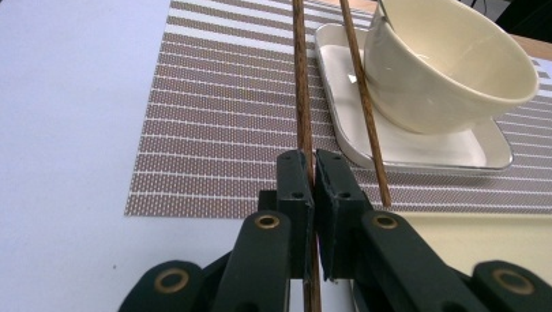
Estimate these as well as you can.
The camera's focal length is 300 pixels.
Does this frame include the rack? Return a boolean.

false

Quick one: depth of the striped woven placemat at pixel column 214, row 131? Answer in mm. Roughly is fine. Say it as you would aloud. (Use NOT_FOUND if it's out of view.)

one hundred ninety millimetres

